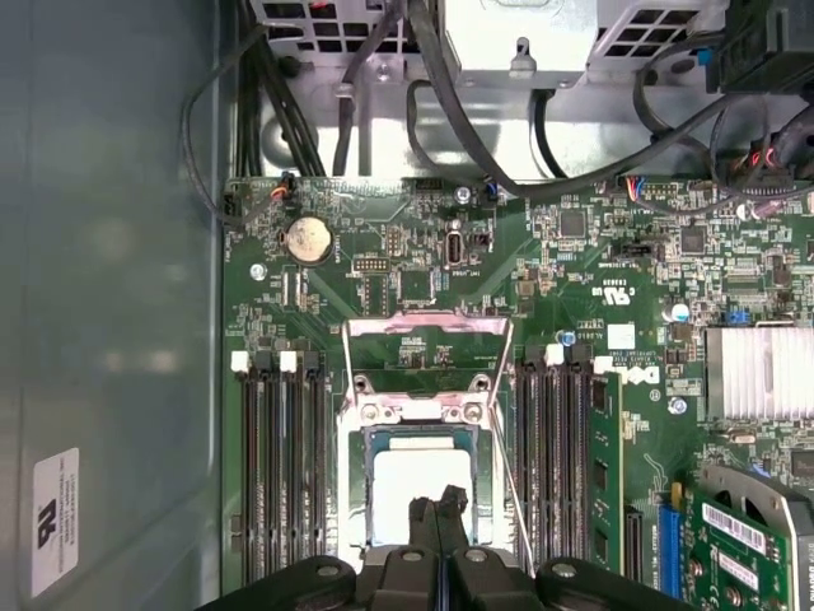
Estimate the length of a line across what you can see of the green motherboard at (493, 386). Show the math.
Physical span ~ 22.6 cm
Edges: (223, 384), (706, 388)
Span in the image = sqrt((706 - 223)**2 + (388 - 384)**2) = 483 px
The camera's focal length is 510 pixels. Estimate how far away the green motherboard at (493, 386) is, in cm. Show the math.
Distance = focal length * physical span / span in the image = 510 * 22.6 / 483 = 23.9 cm
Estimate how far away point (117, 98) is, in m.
0.147
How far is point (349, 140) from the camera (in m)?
0.250
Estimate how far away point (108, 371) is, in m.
0.142
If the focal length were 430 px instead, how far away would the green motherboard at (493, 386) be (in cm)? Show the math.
Distance = focal length * physical span / span in the image = 430 * 22.6 / 483 = 20.1 cm
